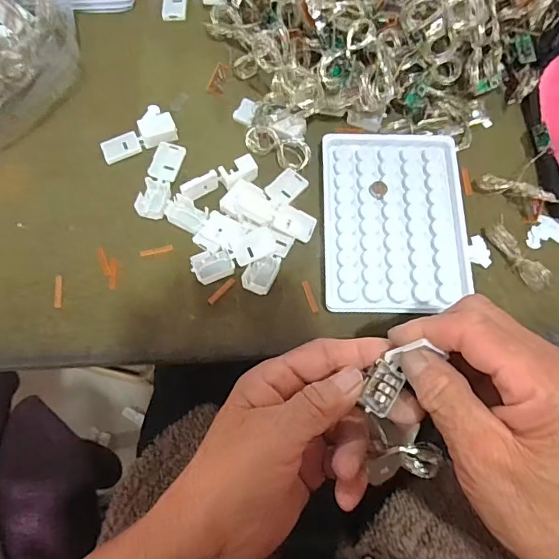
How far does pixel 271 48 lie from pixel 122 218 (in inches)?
6.14

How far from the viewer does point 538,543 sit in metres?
0.194

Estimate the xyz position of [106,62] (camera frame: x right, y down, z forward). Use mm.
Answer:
(-139, -173, 375)

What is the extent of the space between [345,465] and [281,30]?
296mm

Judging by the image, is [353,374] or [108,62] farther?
[108,62]

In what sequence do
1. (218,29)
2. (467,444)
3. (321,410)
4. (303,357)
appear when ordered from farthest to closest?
(218,29) > (303,357) > (321,410) > (467,444)

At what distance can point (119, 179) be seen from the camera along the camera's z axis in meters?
0.335

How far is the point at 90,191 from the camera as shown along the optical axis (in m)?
0.334

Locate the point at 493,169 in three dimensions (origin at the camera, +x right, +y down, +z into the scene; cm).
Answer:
(16.5, -8.5, 36.2)

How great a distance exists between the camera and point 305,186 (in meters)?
0.330

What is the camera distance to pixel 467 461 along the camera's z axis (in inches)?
8.09

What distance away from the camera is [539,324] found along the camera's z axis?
306 millimetres

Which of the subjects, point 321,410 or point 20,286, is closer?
point 321,410

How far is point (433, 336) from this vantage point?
226mm

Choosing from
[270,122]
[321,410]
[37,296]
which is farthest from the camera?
[270,122]

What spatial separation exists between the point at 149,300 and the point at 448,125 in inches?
9.86

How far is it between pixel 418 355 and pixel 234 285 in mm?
129

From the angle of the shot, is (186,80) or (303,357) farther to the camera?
(186,80)

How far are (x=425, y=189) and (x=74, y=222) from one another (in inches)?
9.72

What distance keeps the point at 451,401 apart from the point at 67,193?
28.5cm

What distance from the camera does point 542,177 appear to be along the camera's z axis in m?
0.339

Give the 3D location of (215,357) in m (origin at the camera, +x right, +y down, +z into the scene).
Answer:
(-0.041, 0.050, 0.299)

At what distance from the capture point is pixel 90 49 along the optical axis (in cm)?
37.7
